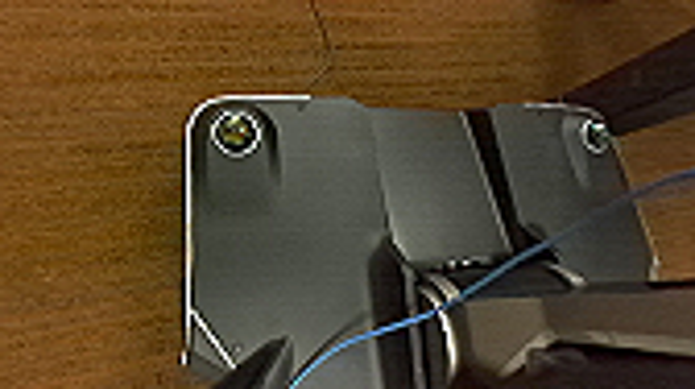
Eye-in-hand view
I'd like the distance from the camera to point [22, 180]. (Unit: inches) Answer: 24.0 inches
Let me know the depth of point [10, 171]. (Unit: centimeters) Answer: 60.0 centimeters
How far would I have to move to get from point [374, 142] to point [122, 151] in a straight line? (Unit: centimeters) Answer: 47.9 centimeters
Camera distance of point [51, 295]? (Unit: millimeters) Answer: 598 millimeters
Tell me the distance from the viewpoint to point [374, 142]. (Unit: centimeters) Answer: 48.4 centimeters
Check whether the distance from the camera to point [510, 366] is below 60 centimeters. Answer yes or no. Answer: yes
